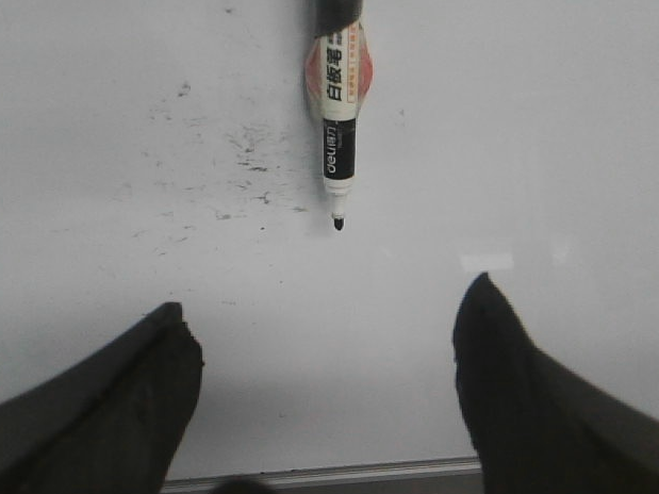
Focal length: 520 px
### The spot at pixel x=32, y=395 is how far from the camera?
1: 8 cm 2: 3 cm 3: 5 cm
1

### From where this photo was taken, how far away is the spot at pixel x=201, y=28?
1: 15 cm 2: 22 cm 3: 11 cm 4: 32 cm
2

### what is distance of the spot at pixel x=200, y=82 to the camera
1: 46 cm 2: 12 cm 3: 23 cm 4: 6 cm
3

